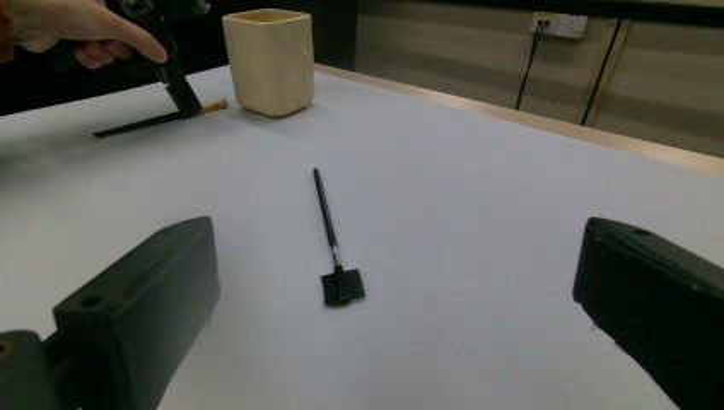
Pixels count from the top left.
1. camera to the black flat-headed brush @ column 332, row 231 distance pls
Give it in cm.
27.2cm
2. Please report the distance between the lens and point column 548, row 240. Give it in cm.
27.2cm
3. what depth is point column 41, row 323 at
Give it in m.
0.210m
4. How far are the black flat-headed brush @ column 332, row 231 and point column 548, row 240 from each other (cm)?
16.0cm
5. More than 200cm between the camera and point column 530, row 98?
Nope
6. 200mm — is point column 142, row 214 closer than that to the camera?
Nope
